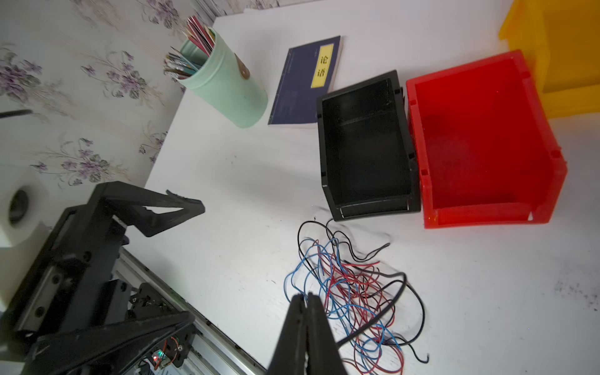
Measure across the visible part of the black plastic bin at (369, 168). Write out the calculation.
Physical span ≈ 11.7 cm
Opposite edges: (320, 150), (411, 140)
Apparent span = √((411 - 320)² + (150 - 140)²) = 92 px
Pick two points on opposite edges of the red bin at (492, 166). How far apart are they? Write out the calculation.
Physical span ≈ 18.1 cm
Opposite edges: (475, 61), (499, 223)
Apparent span = √((499 - 475)² + (223 - 61)²) = 164 px
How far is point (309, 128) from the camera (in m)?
0.419
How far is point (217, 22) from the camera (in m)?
0.658
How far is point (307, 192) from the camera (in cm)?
38.6
